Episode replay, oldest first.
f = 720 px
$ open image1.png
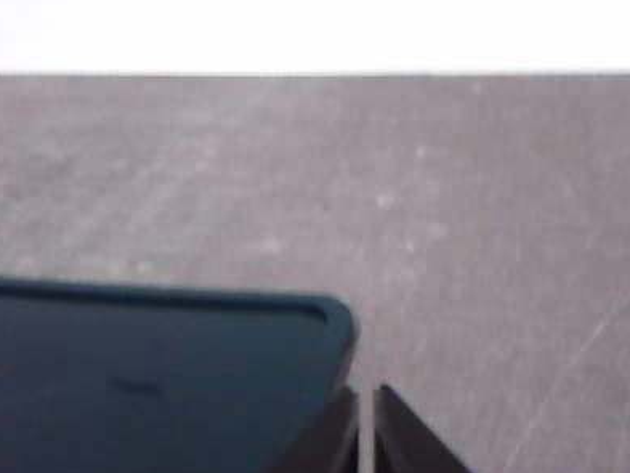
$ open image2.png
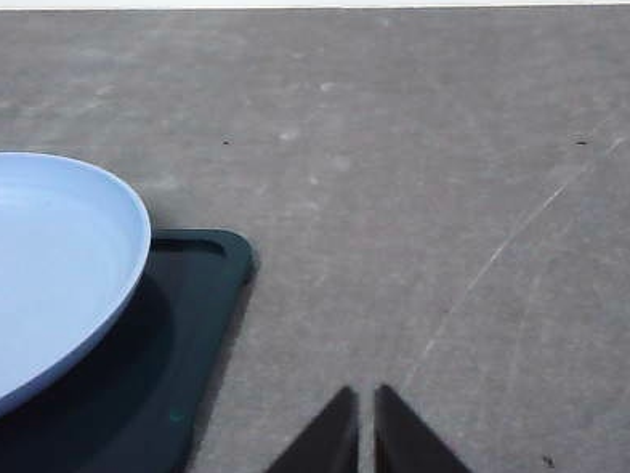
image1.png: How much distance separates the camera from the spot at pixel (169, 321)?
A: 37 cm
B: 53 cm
A
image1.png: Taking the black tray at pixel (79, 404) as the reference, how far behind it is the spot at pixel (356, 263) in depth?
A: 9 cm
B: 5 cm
A
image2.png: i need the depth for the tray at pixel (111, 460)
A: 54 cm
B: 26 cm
B
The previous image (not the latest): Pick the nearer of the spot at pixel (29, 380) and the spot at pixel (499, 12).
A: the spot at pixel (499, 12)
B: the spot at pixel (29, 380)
B
